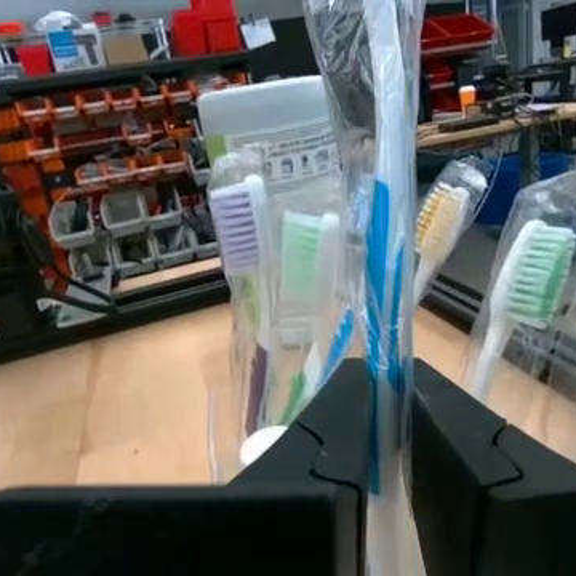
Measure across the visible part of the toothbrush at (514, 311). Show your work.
True span: about 1.7 cm
Endpoints: (490, 303), (549, 323)
Apparent span = sqrt((549 - 490)^2 + (323 - 303)^2) = 62 px
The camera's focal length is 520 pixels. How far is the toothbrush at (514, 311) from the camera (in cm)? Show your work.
Depth = focal length * true span / apparent span = 520 * 1.7 / 62 = 14.3 cm
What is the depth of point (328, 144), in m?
0.41
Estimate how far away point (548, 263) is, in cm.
14.4
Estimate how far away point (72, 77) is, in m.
1.85
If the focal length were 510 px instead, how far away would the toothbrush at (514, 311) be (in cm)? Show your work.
Depth = focal length * true span / apparent span = 510 * 1.7 / 62 = 14.0 cm
